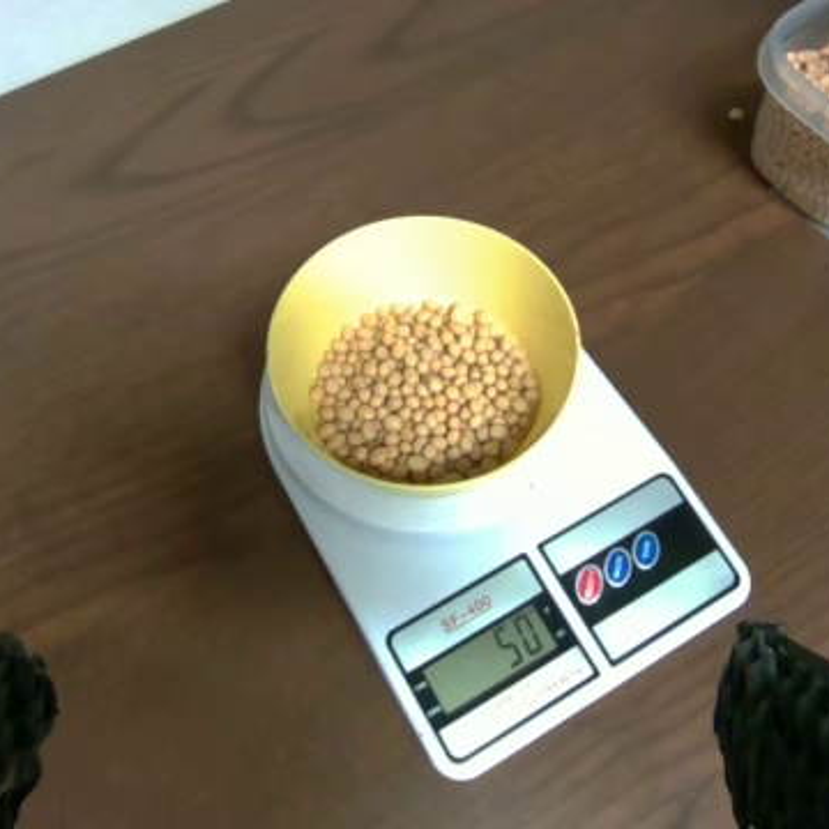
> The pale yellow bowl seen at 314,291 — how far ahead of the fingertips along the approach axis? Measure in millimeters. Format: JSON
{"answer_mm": 229}
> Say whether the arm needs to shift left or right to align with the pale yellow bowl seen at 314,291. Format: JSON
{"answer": "left"}
